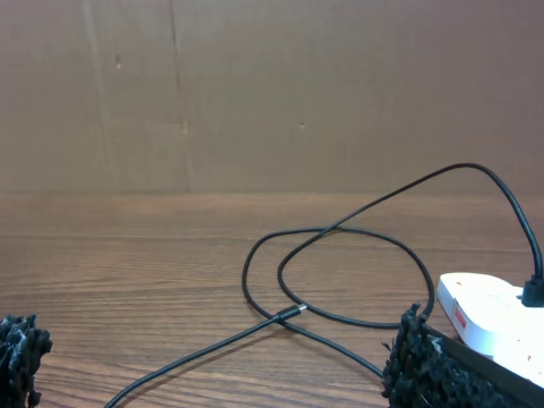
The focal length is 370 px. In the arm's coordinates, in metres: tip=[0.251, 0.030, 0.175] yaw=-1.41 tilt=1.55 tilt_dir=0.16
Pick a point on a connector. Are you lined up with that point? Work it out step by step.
Connector: pixel (536, 288)
Spot straight below the gripper: below the picture
Error right in the picture ≈ 0.222 m
Error up in the picture ≈ 0.141 m
Picture right, in the arm's axes = (cos(yaw), sin(yaw)) = (cos(-1.41), sin(-1.41)) = (0.160, -0.987)
Picture up, in the arm's axes = (-sin(yaw), cos(yaw)) = (0.987, 0.160)
Move = error right × picture right + error up × picture up = 0.222 × (0.160, -0.987) + 0.141 × (0.987, 0.160) = (0.175, -0.197) m
Goal = tip + move = (0.251, 0.030) + (0.175, -0.197) = (0.426, -0.167) m
Length of the move = √(0.175² + (-0.197)²) = 0.264 m
Lined up (within 0.02 m)? 0.264 ≥ 0.02, so no
